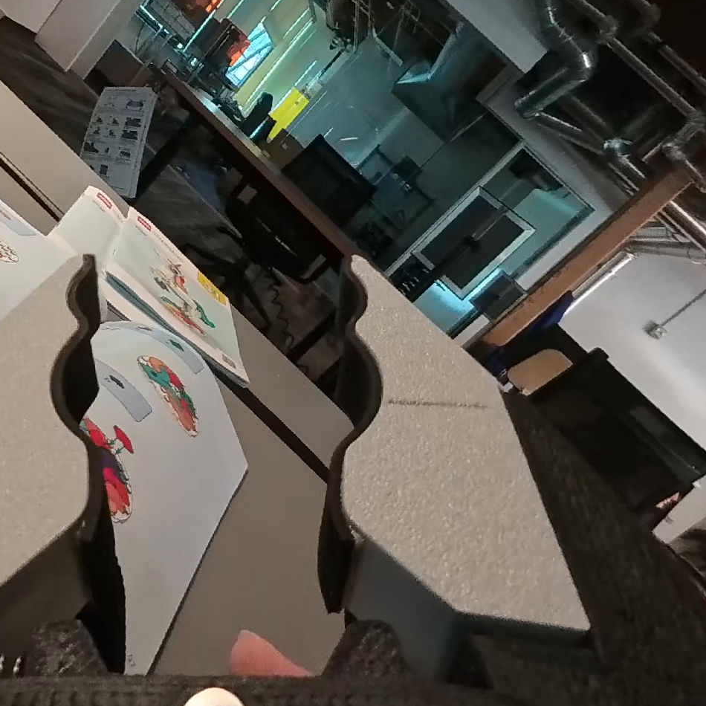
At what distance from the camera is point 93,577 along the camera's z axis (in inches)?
2.82

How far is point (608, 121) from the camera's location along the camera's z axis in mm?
5315

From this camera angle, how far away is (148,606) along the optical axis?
186mm

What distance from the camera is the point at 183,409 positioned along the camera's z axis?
0.265 metres

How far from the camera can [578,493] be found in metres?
0.085

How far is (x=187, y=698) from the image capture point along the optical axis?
5.2 cm

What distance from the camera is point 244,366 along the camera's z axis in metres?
0.450

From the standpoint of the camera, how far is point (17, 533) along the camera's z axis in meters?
0.064
